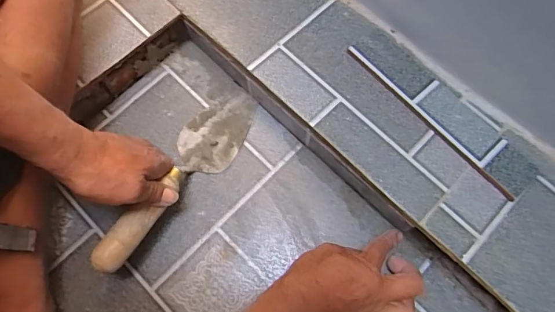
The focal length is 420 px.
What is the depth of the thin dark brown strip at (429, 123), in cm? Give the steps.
Opposite edges: (348, 46), (514, 199)
Real size ~ 25.7 cm
Size in pixels = sqrt((514 - 348)**2 + (199 - 46)**2) = 226 px
Distance from the camera = focal length * real size / size in pixels = 420 * 25.7 / 226 = 47.8 cm
